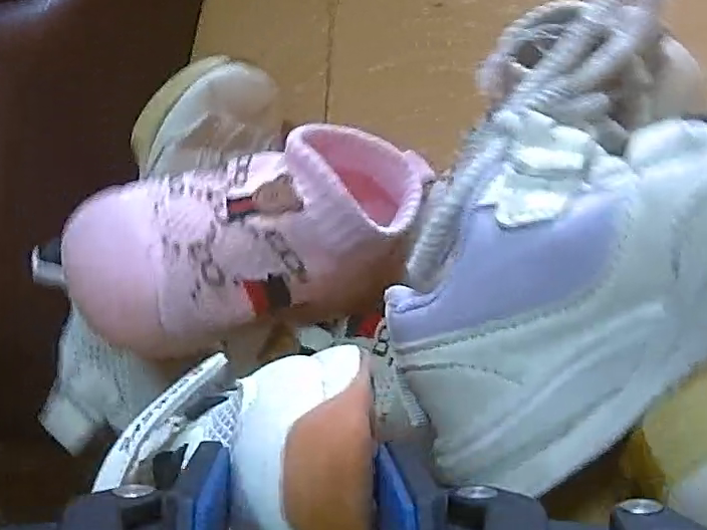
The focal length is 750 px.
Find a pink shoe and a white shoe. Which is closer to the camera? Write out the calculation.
Pink shoe: pixel (179, 261), depth: about 23.2 cm
White shoe: pixel (592, 275), depth: about 16.3 cm
Depths: 16.3 < 23.2
Closer: white shoe
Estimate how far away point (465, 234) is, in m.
0.182
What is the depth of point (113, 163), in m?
0.427
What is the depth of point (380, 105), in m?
0.349
